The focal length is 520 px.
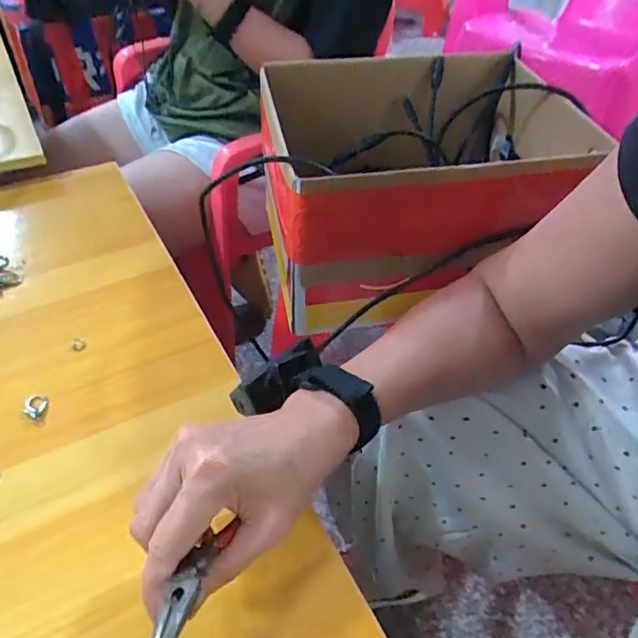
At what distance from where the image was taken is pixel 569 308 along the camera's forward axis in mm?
367

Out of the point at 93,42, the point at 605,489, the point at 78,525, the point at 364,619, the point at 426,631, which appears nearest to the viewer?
the point at 364,619

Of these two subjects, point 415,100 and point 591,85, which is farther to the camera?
point 591,85

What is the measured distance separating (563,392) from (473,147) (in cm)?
31.2

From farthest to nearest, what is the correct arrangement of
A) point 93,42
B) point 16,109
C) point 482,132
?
point 93,42
point 16,109
point 482,132

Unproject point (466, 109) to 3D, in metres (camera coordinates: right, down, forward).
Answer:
(0.160, -0.228, 0.567)

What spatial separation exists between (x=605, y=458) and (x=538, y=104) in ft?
1.192

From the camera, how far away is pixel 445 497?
50.9cm

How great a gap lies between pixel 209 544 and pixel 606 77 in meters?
1.401

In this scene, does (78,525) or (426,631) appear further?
(426,631)

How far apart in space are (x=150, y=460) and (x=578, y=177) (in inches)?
16.36

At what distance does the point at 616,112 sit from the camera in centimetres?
127.3

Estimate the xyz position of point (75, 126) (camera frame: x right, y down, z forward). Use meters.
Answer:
(-0.411, -0.324, 0.879)

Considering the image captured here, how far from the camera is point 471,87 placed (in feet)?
1.994

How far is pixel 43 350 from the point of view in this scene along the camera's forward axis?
0.446m

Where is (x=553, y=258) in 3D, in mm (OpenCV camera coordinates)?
(161, -41, 358)

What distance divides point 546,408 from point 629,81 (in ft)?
3.909

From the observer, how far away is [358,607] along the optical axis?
315 millimetres

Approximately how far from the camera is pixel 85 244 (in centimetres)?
58.2

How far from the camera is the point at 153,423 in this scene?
395 mm

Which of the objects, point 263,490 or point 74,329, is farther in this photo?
point 74,329

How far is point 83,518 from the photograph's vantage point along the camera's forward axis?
346 millimetres

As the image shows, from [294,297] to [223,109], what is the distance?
45.1 centimetres
